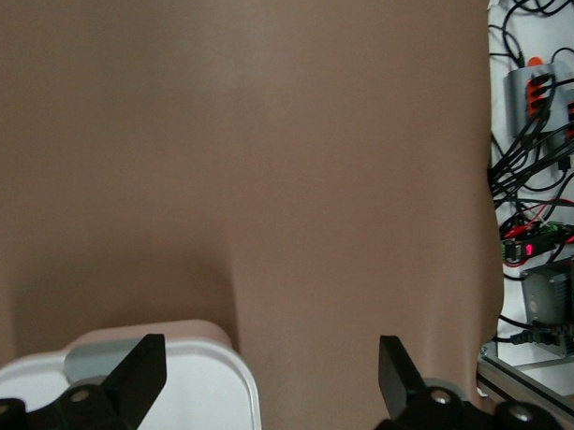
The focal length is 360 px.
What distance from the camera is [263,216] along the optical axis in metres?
0.46

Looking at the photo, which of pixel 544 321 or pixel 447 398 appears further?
pixel 544 321

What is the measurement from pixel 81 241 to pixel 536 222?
24.21 inches

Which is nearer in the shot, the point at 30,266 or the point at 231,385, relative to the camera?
the point at 231,385

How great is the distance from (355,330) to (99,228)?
348mm

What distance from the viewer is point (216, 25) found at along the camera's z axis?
44.9 centimetres

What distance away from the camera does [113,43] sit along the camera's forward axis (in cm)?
43.2

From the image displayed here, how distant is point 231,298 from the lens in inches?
18.09

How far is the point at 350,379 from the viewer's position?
1.594 feet

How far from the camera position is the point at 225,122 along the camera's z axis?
45.3 cm

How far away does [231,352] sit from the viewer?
0.32 metres

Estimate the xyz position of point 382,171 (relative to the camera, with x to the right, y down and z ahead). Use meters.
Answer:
(0.129, -0.058, 0.485)

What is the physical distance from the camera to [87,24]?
427 millimetres

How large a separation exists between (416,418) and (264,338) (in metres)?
0.39

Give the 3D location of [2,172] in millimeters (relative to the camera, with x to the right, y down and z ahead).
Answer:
(-324, -48, 417)

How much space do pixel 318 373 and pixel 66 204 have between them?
378mm

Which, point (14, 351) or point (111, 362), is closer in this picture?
point (111, 362)

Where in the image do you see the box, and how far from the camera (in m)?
[185, 392], 0.306 m
